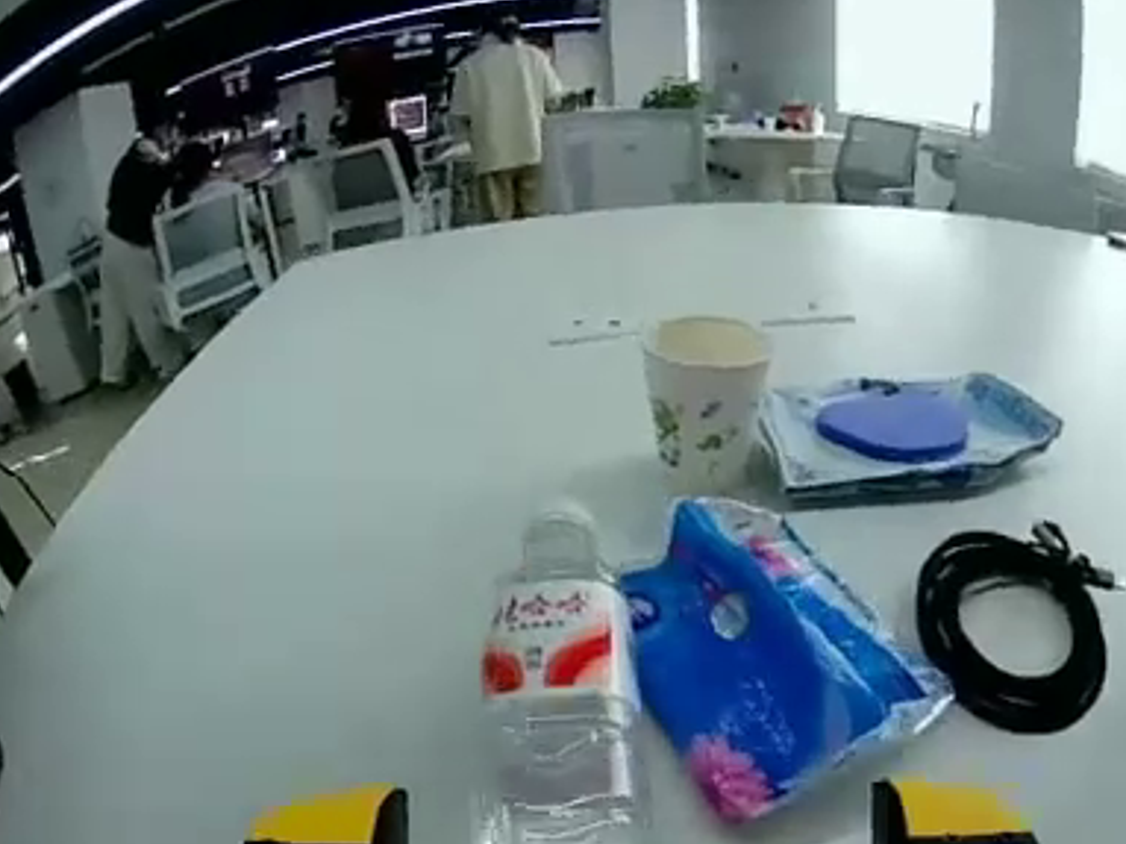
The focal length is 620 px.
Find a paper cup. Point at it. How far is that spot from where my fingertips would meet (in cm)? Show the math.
Where the fingertips would meet: at (627, 757), depth: about 12.4 cm
Paper cup: at (707, 395), depth: about 30.2 cm
Forward = object depth - fingertip depth = 30.2 - 12.4 = 17.8 cm
Right of the fingertips: about 3.6 cm
Down from the fingertips: about -11.1 cm
Straight-line distance = sqrt(forward^2 + right^2 + down^2) = sqrt(17.8^2 + 3.6^2 + (-11.1)^2) = 21.3 cm
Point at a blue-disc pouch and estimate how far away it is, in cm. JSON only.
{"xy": [909, 430], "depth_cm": 36.5}
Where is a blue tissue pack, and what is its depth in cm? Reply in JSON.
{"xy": [774, 657], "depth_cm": 23.1}
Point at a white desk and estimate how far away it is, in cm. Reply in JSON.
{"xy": [269, 524], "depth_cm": 34.1}
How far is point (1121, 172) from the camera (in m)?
1.714
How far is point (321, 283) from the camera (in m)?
0.798
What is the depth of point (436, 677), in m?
0.253
